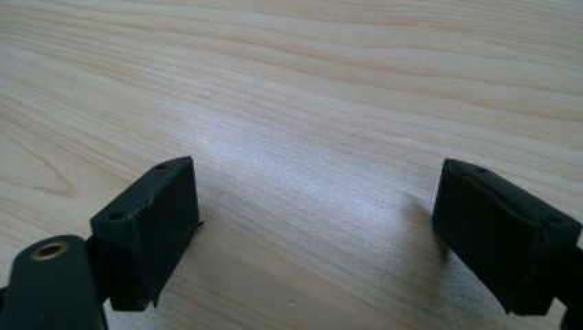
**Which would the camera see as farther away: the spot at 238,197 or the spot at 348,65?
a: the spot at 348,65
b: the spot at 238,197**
a

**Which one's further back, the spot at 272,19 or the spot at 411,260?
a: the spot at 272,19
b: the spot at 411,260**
a

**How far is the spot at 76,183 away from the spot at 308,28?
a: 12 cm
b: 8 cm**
a

